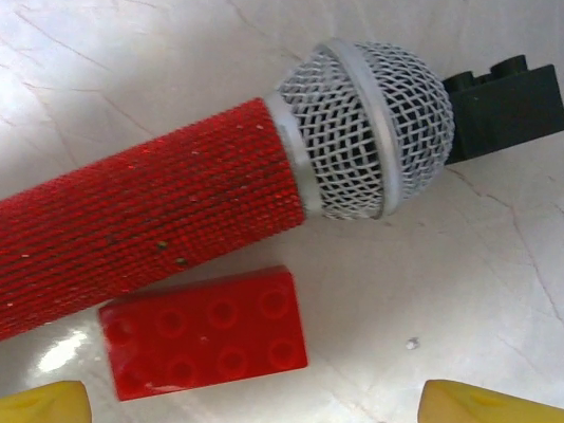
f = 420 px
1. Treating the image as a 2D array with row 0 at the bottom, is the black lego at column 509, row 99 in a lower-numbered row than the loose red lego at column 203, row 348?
no
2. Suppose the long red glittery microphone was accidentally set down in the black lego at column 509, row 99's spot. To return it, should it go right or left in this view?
left
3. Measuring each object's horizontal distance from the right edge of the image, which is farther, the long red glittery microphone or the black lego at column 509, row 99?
the long red glittery microphone
